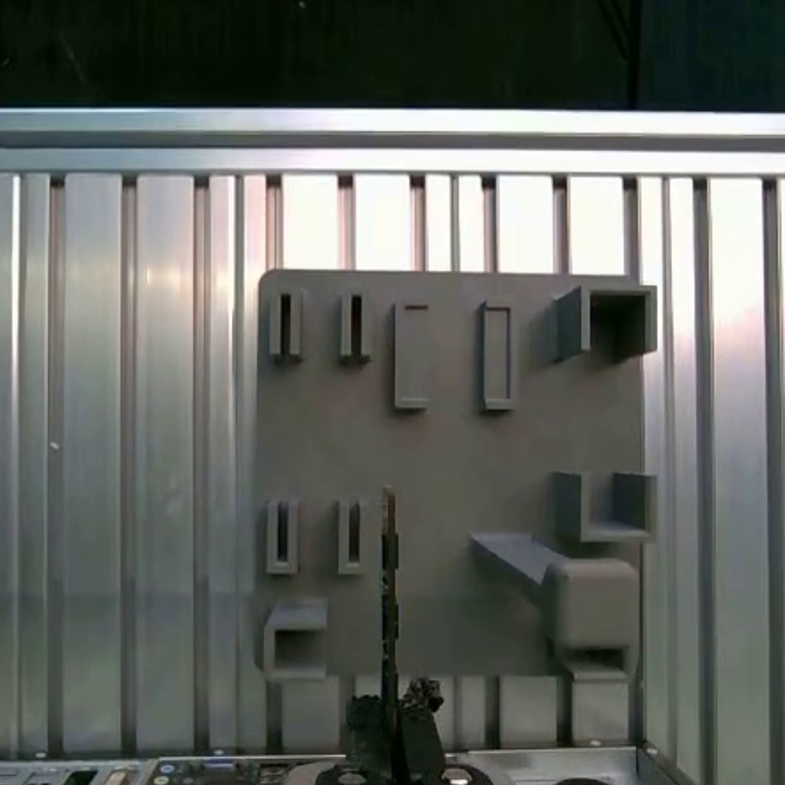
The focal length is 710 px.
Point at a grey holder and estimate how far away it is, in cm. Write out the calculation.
Pixel: (615, 512)
Endpoints: (555, 508), (652, 508)
Apparent size = 652 - 555 = 97 px
Actual size: about 4.7 cm
Depth = focal length * actual size / apparent size = 710 * 4.7 / 97 = 34.4 cm
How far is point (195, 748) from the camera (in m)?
0.38
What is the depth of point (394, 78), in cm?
120.2
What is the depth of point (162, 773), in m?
0.35
